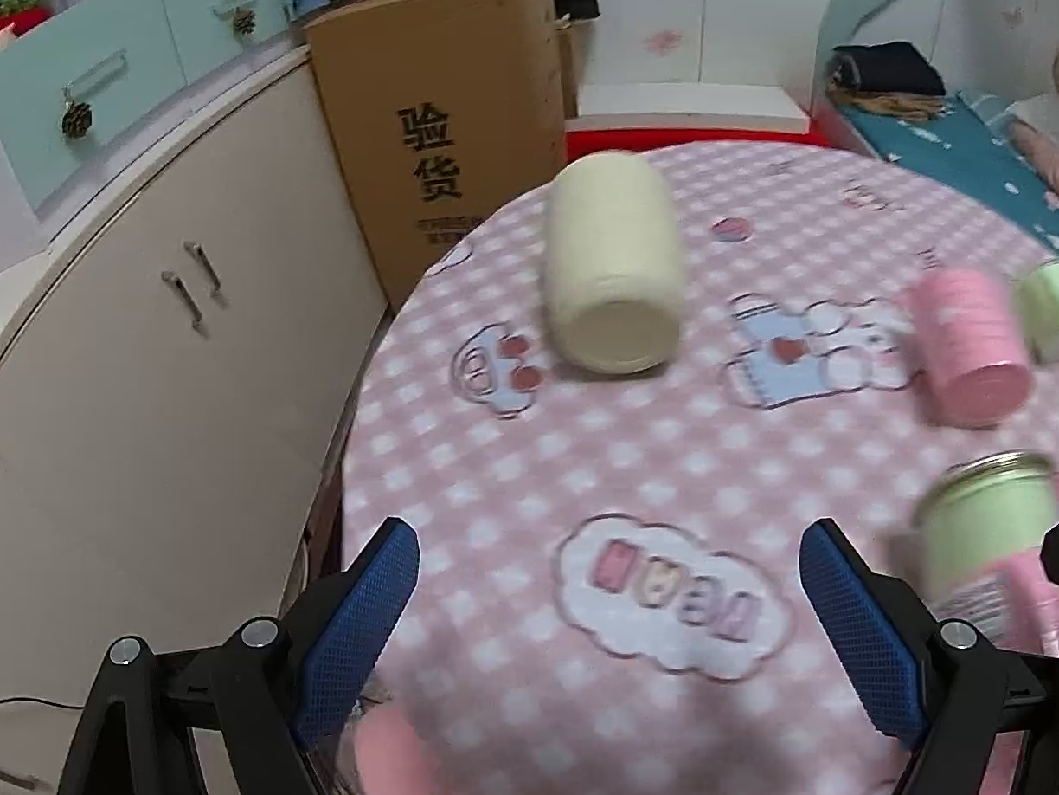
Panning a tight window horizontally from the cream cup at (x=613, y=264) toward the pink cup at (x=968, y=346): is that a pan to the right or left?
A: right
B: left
A
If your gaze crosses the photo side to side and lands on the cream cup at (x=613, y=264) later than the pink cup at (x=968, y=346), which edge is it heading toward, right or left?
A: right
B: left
B
